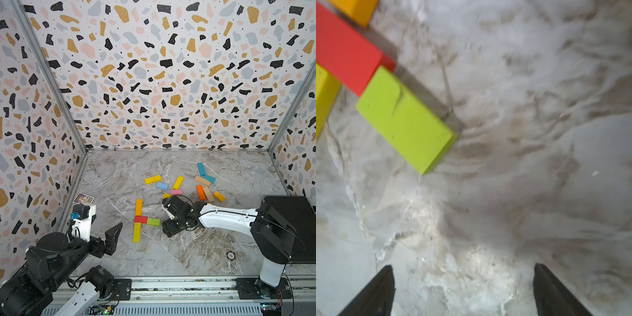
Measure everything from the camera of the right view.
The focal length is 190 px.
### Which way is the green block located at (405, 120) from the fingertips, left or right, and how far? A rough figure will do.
Left by 4 centimeters.

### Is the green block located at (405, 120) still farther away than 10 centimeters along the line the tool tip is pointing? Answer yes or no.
No.

